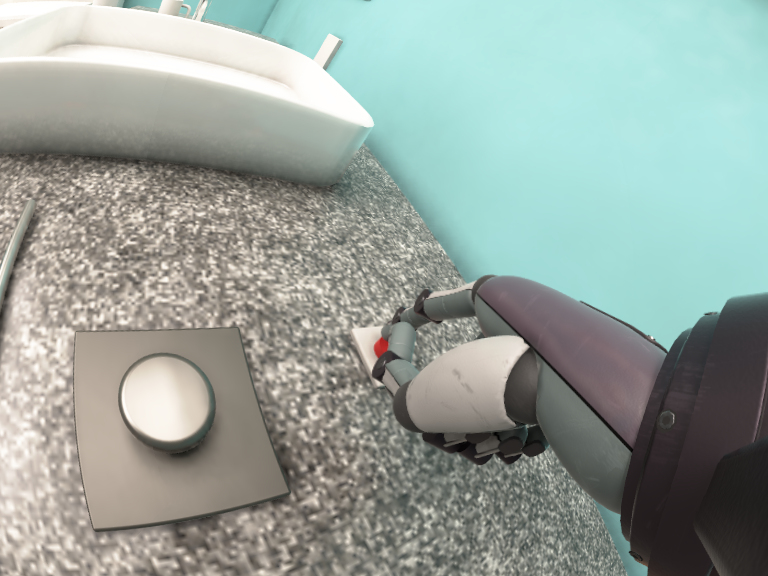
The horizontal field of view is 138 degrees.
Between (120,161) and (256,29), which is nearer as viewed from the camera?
(120,161)

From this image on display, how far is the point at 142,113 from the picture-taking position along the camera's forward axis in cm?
18.1

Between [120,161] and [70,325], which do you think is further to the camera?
[120,161]

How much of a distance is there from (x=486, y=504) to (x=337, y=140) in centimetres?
35.4

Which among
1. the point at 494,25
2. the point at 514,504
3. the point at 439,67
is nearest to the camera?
the point at 514,504

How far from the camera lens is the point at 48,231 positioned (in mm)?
126

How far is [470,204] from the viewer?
0.425 m

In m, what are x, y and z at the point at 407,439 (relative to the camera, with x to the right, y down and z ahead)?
(0.016, 0.101, 0.195)

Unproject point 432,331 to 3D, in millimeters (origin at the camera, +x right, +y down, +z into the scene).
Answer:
(45, 40, 289)

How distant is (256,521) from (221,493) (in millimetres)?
23

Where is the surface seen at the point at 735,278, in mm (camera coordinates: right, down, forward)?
(347, -9, 174)

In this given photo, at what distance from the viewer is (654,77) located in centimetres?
21.4

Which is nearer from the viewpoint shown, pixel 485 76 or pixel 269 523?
pixel 269 523

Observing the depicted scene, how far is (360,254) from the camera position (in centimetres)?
30.6

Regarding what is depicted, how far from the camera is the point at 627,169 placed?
0.262 metres

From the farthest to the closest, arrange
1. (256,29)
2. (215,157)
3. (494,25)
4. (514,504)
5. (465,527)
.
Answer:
(256,29) → (494,25) → (215,157) → (514,504) → (465,527)

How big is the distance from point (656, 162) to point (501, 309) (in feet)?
1.058

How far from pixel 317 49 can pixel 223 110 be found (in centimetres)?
84.5

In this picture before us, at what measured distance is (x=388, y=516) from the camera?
0.493ft

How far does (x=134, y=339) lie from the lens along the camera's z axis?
0.129 meters

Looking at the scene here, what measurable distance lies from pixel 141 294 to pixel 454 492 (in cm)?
23.9

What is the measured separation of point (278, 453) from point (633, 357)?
0.526 feet

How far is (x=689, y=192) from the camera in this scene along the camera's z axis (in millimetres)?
210
